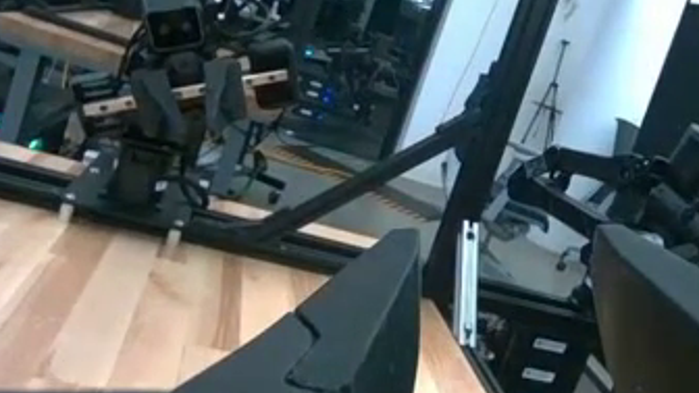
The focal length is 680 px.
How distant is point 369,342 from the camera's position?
6.9 cm

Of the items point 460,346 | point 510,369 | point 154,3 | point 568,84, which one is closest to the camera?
point 154,3

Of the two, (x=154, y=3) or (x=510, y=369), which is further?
(x=510, y=369)

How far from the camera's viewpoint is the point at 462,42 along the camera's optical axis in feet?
14.379

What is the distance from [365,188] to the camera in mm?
797

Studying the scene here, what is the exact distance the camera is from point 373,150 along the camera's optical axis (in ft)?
13.417

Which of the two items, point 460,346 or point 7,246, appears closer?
point 7,246

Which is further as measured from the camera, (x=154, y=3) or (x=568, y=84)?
(x=568, y=84)

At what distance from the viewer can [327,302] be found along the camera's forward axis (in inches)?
3.10

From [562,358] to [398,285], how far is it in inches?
34.56

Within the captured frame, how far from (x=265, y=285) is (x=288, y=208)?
0.104 meters

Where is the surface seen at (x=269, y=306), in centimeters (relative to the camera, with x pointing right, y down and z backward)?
(-7.6, 10.8, -69.6)

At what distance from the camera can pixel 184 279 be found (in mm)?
696

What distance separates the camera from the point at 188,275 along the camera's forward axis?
710 millimetres

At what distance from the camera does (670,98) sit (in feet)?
9.172

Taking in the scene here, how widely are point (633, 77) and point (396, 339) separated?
4.451m

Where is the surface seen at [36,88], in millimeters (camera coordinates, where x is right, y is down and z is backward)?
(-904, -322, -2102)

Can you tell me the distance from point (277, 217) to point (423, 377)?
10.38 inches

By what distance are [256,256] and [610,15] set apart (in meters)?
3.908

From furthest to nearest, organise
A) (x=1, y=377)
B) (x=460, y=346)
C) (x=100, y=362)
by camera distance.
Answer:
1. (x=460, y=346)
2. (x=100, y=362)
3. (x=1, y=377)

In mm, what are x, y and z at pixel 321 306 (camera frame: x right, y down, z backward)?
(-3, 12, -78)

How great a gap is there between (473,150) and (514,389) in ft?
1.093

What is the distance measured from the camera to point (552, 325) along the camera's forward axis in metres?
0.877
